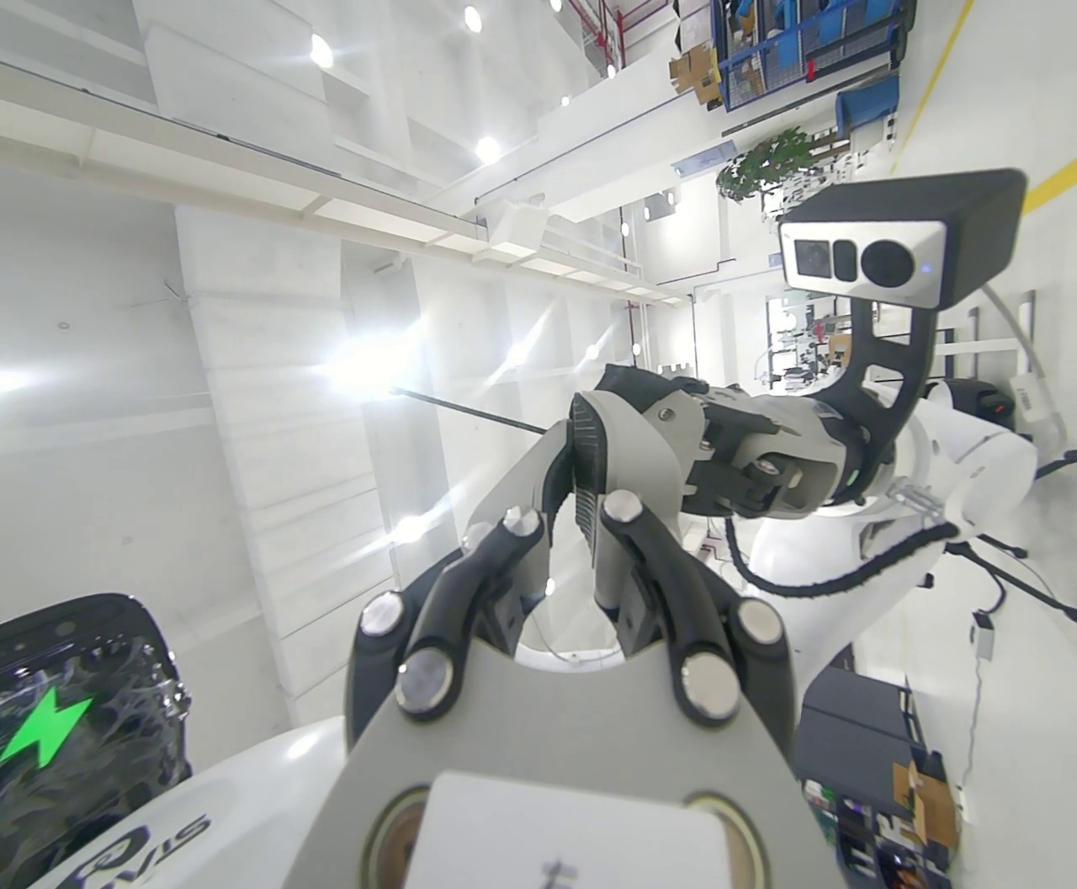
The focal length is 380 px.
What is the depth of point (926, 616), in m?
3.216
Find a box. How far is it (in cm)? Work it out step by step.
Location: (932, 806)
Endpoints: (913, 813), (949, 791)
Span in pixels = sqrt((949 - 913)^2 + (813 - 791)^2) = 42 px
Actual span ≈ 31.5 cm
Depth = focal length * actual span / span in pixels = 380 * 31.5 / 42 = 285.0 cm
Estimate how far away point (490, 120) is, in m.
5.495
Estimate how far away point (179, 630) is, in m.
3.306
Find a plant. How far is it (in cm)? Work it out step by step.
Location: (779, 156)
Endpoints: (754, 147), (776, 185)
Span in pixels = sqrt((776 - 754)^2 + (185 - 147)^2) = 44 px
Actual span ≈ 52.7 cm
Depth = focal length * actual span / span in pixels = 380 * 52.7 / 44 = 455.1 cm
